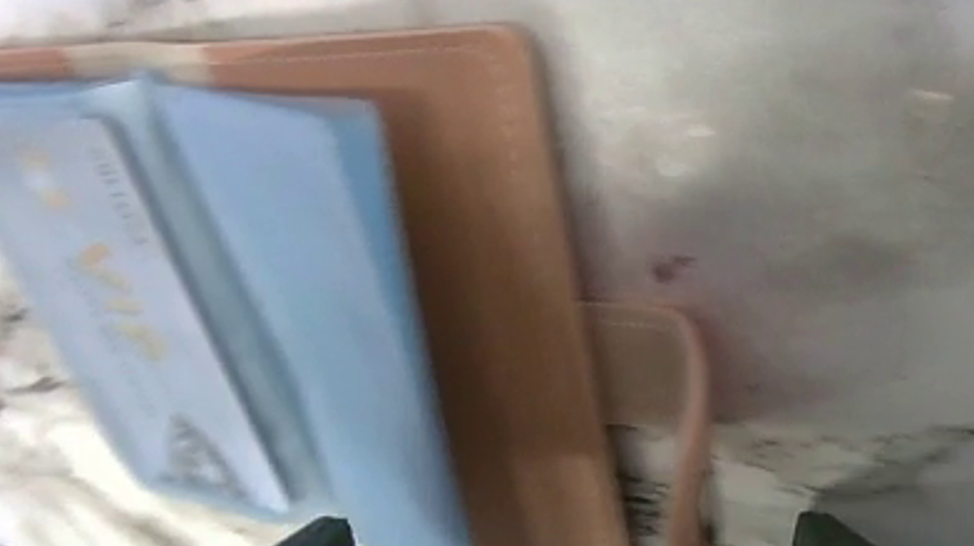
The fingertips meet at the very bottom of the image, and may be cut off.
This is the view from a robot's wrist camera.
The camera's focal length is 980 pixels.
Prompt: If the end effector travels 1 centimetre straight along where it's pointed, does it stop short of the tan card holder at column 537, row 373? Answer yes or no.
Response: Yes

